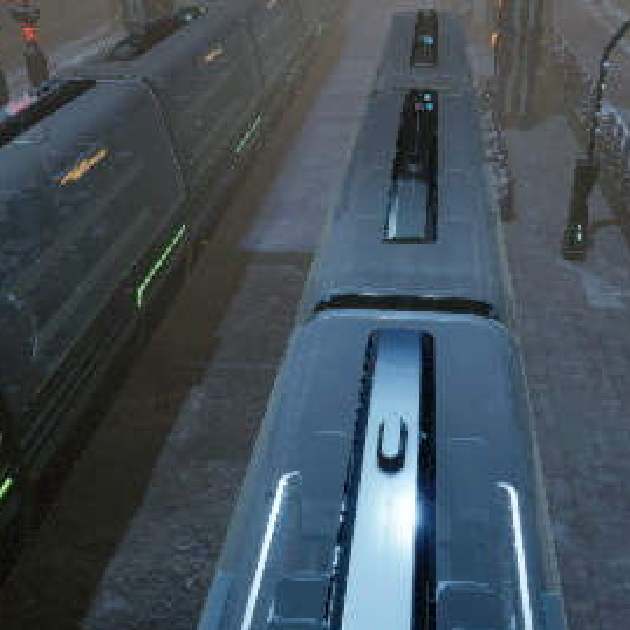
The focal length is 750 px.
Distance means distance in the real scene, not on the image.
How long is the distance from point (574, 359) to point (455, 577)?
9433 mm

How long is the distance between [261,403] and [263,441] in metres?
1.20

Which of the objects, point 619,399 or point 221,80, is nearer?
point 619,399

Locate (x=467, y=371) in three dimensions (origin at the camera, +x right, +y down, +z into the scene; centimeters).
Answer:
(159, 57, 758)

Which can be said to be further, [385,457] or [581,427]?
[581,427]

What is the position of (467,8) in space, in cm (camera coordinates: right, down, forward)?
(973, -1929, 4651)

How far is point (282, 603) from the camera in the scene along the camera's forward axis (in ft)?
18.5

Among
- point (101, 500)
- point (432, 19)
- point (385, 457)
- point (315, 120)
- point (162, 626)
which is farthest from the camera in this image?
point (315, 120)

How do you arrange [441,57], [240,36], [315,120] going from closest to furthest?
[441,57]
[240,36]
[315,120]

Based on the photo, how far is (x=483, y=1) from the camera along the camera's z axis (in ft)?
172

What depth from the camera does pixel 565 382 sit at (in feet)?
46.6

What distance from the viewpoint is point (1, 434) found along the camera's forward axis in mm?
10301

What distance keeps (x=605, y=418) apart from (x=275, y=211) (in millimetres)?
13988

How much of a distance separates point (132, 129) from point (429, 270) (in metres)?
8.18

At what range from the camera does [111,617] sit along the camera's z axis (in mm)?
11614

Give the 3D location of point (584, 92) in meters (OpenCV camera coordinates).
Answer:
(11.82, -9.70, 31.76)

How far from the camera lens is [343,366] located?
7.76m

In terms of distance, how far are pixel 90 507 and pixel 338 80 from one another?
2982cm

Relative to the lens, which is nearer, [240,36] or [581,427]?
[581,427]

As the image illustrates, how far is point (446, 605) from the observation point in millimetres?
5384

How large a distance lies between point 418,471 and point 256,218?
776 inches

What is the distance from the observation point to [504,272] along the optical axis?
1810 centimetres

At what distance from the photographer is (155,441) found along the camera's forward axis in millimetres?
15037
